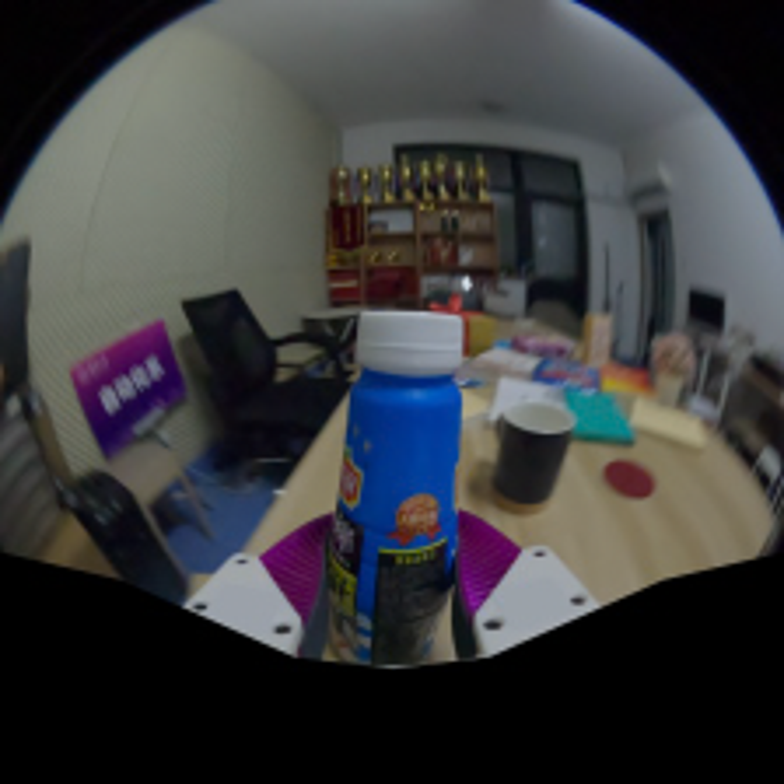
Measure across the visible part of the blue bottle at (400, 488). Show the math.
True size ≈ 3.5 cm
Edge pixels: (341, 479), (451, 497)
Size in the image = √((451 - 341)² + (497 - 479)²) = 111 px
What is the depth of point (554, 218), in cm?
278.3
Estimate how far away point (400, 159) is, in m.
2.72
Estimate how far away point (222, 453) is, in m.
1.56
